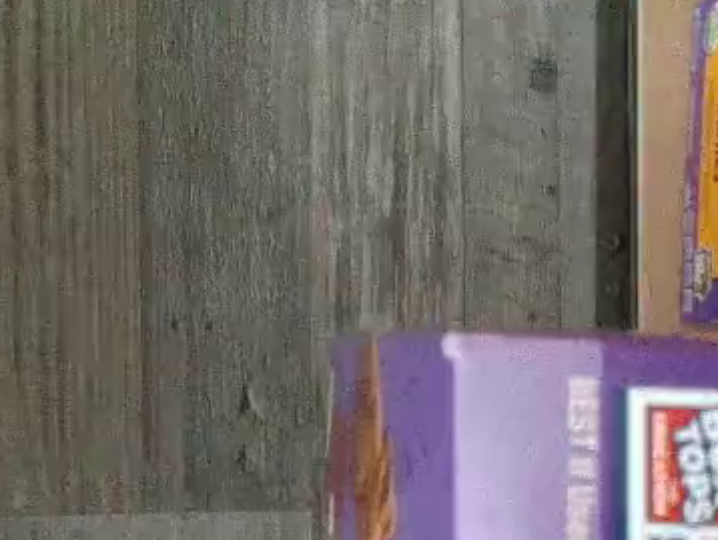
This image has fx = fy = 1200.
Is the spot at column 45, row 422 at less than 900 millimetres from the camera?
yes

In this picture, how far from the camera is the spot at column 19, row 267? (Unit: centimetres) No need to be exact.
57 centimetres

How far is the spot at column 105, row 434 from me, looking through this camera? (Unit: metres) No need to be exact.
0.56 metres

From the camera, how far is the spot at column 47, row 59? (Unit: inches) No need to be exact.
23 inches

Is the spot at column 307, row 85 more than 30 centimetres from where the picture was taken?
yes

